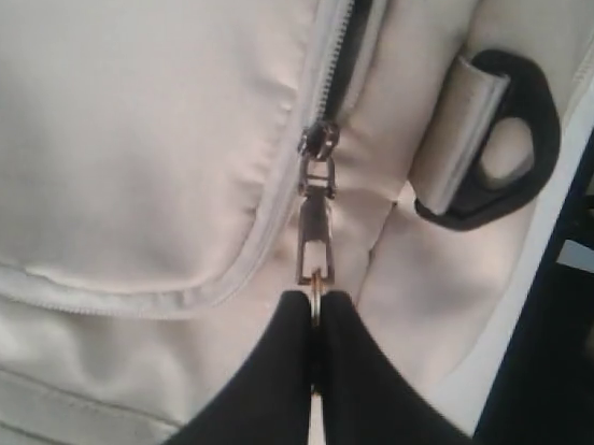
1. What's the distance from my viewpoint to the spot at 309,302?
0.11 meters
2. How far is the spot at 373,357 from me, looking through this camera?
0.09 meters
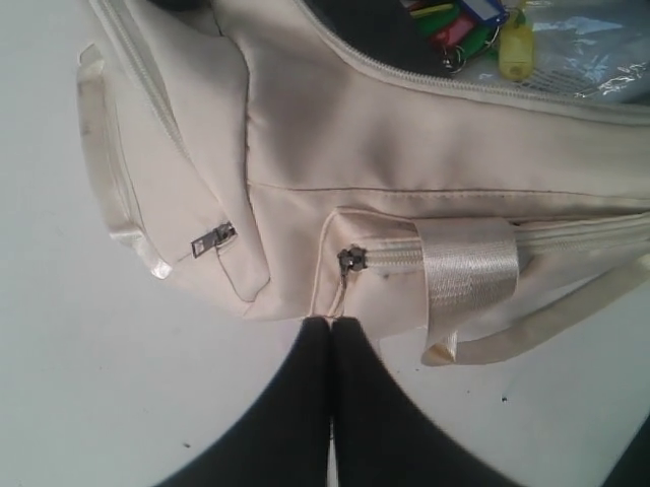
3. What's the distance from my viewpoint to the satin strap seen at 467,270?
0.20 meters
4. How far is the spot at 590,331 from me, looking through this camera?
0.35 meters
